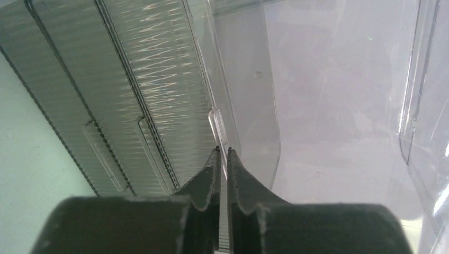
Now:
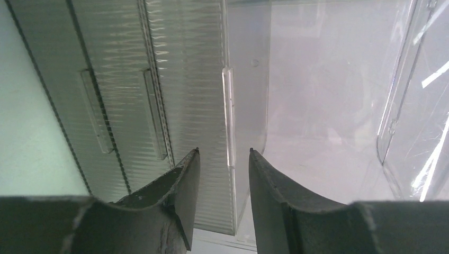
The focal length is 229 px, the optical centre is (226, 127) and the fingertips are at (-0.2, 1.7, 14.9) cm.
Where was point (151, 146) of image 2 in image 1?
[158, 183]
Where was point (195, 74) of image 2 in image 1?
[186, 118]
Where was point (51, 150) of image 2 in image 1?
[75, 192]
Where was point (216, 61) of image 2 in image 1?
[203, 105]
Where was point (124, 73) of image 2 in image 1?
[123, 123]
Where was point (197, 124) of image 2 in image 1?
[197, 160]
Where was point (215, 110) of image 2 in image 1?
[209, 147]
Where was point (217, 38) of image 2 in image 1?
[200, 84]
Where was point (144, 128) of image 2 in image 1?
[149, 169]
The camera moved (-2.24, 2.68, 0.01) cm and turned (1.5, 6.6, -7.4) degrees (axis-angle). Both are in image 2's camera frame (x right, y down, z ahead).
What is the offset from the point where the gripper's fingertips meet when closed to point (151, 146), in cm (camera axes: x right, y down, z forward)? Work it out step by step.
Match in image 1: (158, 183)
Lens distortion: small
With the camera's turn undone = (158, 183) rotated by (-1.5, -6.6, 7.4) degrees = (120, 181)
Shift in y = 181 - 146 = 35 px
Pixels from centre = 181 - 127 = 54 px
Depth = (focal length * move down - pixels from centre * move ahead) / shift = (229 * 2.68 - 54 * 0.01) / 35 = (613.72 - 0.54) / 35 = 613.18 / 35 = 17.5 cm
Right of the camera = (x - centre x) * depth / focal length = (151 - 226) * 17.5 / 229 = -5.7 cm
Down from the camera = (y - centre y) * depth / focal length = (146 - 127) * 17.5 / 229 = 1.5 cm
From the fingertips = (right, down, depth) - fingertips = (-5.7, 1.5, 17.5) - (-0.2, 1.7, 14.9) = (-5.5, -0.2, 2.6) cm
Would the fingertips close on that exact spot? no
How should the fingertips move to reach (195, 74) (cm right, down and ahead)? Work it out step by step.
Match in image 1: (186, 118)
Lens distortion: small
With the camera's turn undone = (186, 118) rotated by (-1.5, -6.6, 7.4) degrees = (159, 117)
Shift in y = 117 - 74 = 43 px
Pixels from centre = 117 - 127 = -10 px
Depth = (focal length * move down - pixels from centre * move ahead) / shift = (229 * 2.68 - (-10) * 0.01) / 43 = (613.72 - (-0.1)) / 43 = 613.82 / 43 = 14.3 cm
Right of the camera = (x - centre x) * depth / focal length = (195 - 226) * 14.3 / 229 = -1.9 cm
Down from the camera = (y - centre y) * depth / focal length = (74 - 127) * 14.3 / 229 = -3.3 cm
From the fingertips = (right, down, depth) - fingertips = (-1.9, -3.3, 14.3) - (-0.2, 1.7, 14.9) = (-1.7, -5.0, -0.6) cm
Would the fingertips close on that exact spot? no
